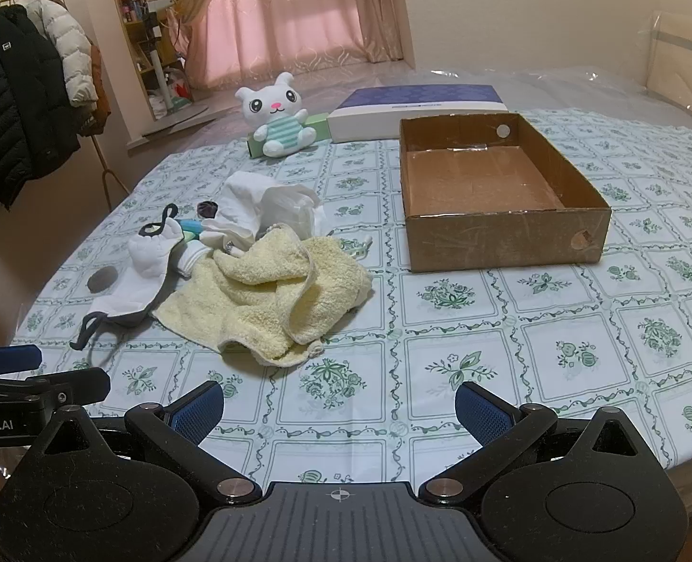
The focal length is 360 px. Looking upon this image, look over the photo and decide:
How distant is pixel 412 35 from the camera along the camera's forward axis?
1194mm

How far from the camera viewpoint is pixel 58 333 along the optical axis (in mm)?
375

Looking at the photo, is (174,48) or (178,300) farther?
(174,48)

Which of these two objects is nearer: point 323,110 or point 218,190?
point 218,190

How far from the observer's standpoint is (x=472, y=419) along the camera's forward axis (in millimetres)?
118

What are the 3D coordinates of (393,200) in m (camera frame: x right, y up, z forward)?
(0.065, 0.108, 0.472)

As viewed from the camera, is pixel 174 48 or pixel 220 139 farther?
pixel 174 48

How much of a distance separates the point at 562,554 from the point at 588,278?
0.335 metres

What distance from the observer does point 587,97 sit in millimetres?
821

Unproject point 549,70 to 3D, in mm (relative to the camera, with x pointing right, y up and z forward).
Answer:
(855, 895, 1127)

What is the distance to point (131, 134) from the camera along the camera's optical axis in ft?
4.983

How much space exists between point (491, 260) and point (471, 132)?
1.094ft

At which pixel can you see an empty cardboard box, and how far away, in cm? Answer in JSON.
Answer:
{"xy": [496, 194], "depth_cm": 43.8}

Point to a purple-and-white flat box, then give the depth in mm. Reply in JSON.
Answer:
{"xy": [420, 107], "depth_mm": 617}

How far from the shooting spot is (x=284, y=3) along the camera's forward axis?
1648mm

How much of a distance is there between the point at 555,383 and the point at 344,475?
0.553ft

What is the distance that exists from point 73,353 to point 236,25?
7.344ft

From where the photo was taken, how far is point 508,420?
95 millimetres

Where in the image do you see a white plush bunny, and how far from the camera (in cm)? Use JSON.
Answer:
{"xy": [277, 116], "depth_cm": 64.4}

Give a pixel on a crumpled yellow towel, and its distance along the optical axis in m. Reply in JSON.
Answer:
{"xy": [273, 292], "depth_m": 0.309}

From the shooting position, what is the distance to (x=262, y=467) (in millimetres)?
227
